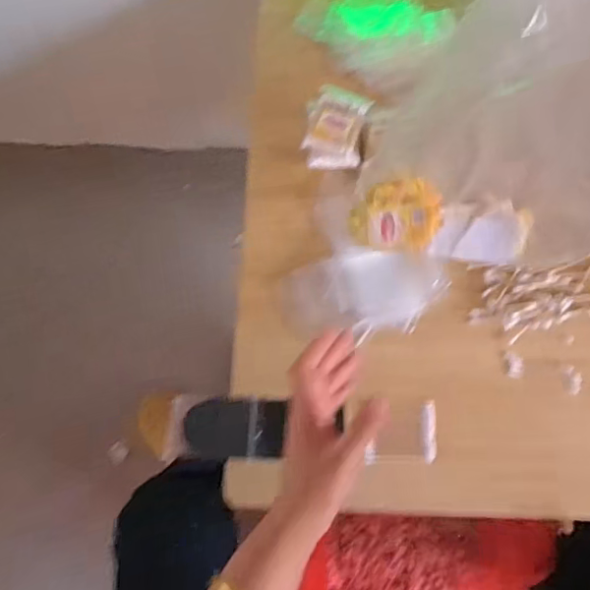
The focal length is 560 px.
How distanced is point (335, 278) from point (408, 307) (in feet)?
0.28

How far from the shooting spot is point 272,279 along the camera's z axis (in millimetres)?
652

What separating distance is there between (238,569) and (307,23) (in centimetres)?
67.7

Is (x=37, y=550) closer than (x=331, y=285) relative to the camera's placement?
No

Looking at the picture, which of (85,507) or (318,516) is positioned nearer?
(318,516)

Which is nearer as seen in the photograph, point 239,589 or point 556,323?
point 239,589

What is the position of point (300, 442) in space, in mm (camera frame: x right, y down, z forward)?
(4, 112, 424)

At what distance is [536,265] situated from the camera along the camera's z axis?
2.115 feet

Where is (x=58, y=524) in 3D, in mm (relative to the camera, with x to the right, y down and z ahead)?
(-370, 359, 872)

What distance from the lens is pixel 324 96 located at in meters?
0.67

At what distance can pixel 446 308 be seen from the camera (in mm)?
619

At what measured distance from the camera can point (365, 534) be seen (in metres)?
0.88

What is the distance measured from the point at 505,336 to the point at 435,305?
0.08 meters

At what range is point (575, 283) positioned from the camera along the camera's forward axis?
631mm

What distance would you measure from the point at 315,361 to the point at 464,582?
547 mm

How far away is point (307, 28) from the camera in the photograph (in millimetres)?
756

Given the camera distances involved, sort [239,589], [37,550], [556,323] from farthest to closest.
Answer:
[37,550]
[556,323]
[239,589]

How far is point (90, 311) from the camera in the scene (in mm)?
917

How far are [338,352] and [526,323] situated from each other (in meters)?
0.25

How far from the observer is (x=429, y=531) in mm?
889

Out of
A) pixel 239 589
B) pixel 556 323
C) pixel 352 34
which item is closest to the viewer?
pixel 239 589

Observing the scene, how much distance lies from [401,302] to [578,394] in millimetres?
208

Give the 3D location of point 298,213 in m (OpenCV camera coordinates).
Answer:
(0.004, -0.098, 0.674)
